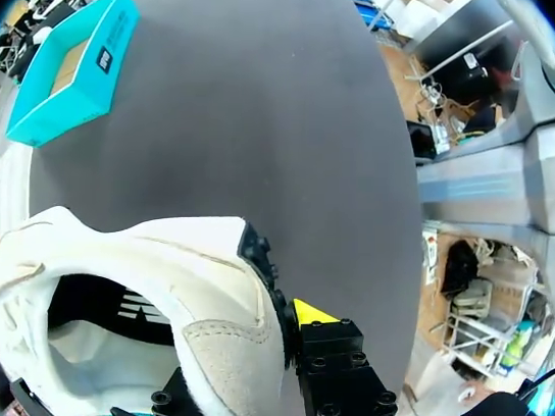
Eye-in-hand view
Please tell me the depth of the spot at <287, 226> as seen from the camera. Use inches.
14.3
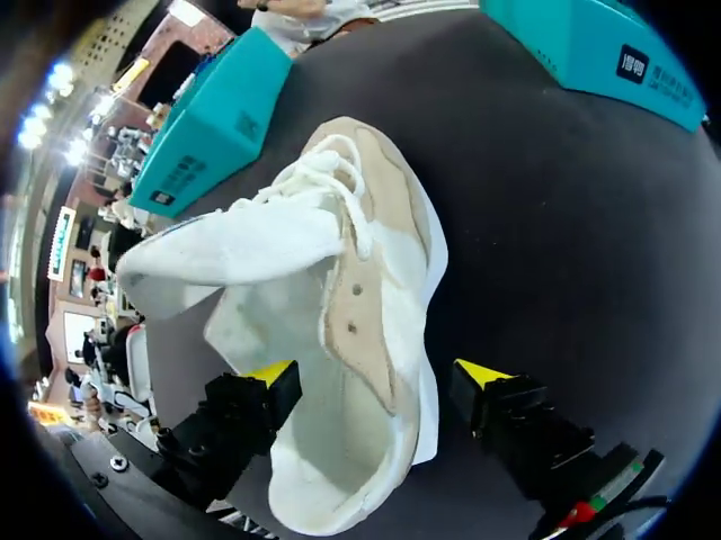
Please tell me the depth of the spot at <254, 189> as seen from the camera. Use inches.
10.8
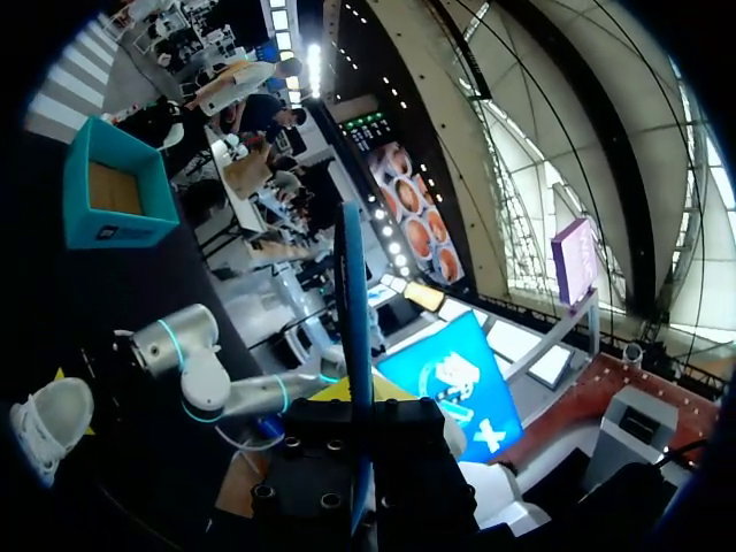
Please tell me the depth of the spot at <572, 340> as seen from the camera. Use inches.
92.4
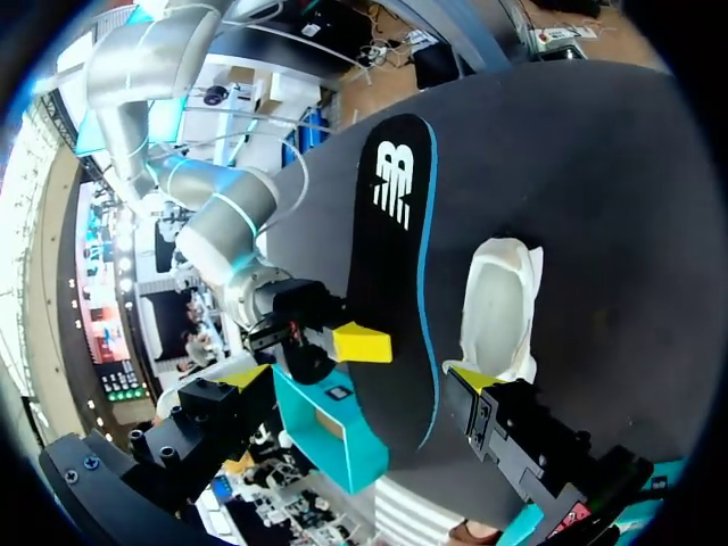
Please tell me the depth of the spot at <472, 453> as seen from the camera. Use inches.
13.8
